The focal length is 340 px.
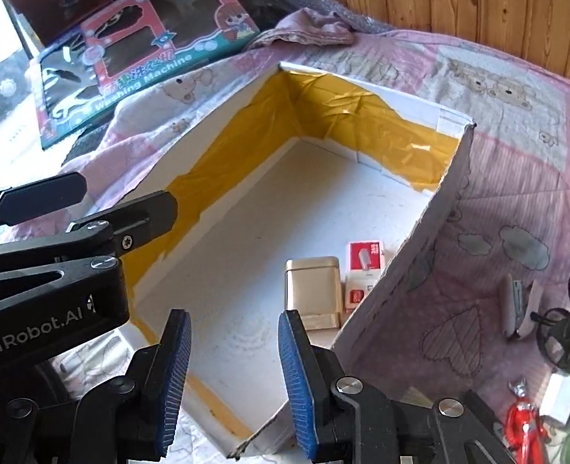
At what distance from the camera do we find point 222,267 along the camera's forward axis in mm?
364

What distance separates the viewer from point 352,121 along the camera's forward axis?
14.13 inches

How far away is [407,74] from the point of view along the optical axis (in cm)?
50.3

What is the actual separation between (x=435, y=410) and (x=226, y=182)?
0.34 meters

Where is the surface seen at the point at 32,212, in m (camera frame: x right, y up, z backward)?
(-0.132, 0.010, -0.147)

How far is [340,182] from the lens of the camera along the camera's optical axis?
1.305ft

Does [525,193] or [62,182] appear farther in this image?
[525,193]

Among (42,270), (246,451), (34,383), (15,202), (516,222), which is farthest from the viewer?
(516,222)

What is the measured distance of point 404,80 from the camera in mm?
494

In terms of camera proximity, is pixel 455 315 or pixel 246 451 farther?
pixel 455 315

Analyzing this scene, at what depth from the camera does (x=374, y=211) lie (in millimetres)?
368

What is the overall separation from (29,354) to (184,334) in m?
0.05

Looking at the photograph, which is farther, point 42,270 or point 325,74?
point 325,74

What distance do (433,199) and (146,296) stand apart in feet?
1.00

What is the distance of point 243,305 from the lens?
334 mm

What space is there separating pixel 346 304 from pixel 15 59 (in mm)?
4988

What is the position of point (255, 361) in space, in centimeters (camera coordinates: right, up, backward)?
(-2.4, -11.8, -29.9)

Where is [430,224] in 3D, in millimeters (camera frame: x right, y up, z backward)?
(108, 6, -240)

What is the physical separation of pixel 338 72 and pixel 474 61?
0.835 ft

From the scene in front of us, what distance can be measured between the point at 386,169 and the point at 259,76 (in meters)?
0.17

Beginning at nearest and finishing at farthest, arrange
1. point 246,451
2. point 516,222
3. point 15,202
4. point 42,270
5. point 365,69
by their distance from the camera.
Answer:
1. point 42,270
2. point 15,202
3. point 246,451
4. point 516,222
5. point 365,69

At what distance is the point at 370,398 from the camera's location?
76 mm

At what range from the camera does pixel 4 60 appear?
9.612 feet
